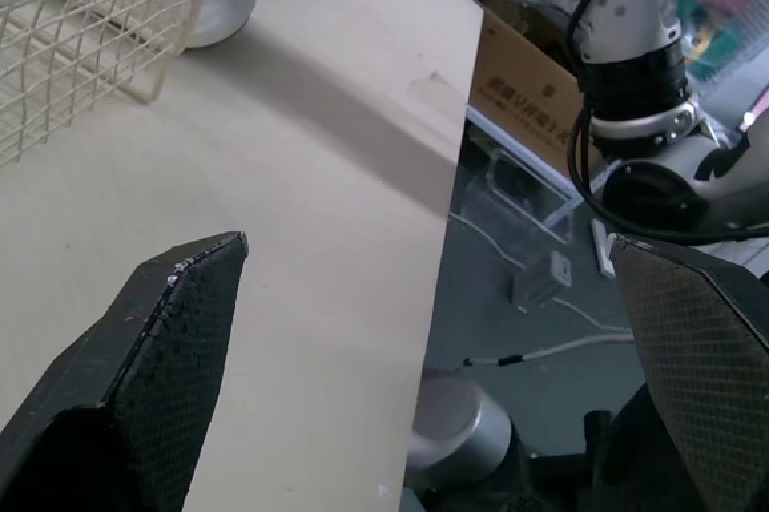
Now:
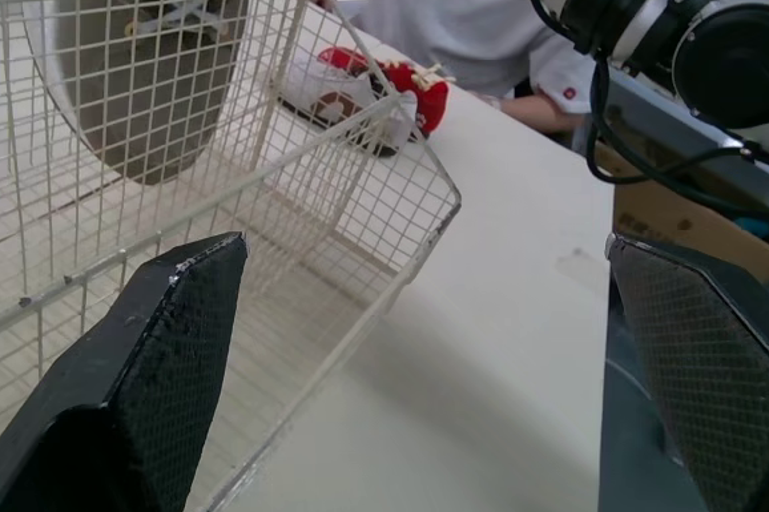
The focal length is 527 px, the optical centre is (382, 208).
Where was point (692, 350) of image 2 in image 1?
on the gripper
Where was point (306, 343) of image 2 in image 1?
[23, 142]
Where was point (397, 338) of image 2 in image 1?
[178, 146]
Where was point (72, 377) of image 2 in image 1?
on the gripper
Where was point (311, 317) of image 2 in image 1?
[40, 109]
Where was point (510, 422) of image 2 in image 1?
[327, 250]
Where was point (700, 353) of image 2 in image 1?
on the gripper
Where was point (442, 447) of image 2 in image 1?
hidden
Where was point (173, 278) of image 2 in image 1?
on the gripper
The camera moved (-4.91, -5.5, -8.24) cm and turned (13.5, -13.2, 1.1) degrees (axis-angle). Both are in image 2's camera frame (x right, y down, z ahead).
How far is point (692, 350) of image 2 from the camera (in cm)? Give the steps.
Same point in image 1: it moves with the camera, so can't triangulate
Estimated depth ≈ 7.5 cm
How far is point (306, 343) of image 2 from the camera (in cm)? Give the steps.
Same point in image 1: (23, 142)
Lens distortion: small
Without the rotation = (23, 142) rotated by (-13.5, 13.2, -1.1) degrees = (179, 273)
Disparity in x = 179 − 306 = -127 px
Pixels from centre = 179 − 382 = -203 px
Depth = (focal length × move right − pixels from centre × move ahead) / disparity = (527 × (-4.91) − (-203) × (-8.24)) / (-127) = (-2587.57 − 1672.72) / (-127) = -4260.29 / (-127) = 33.5 cm
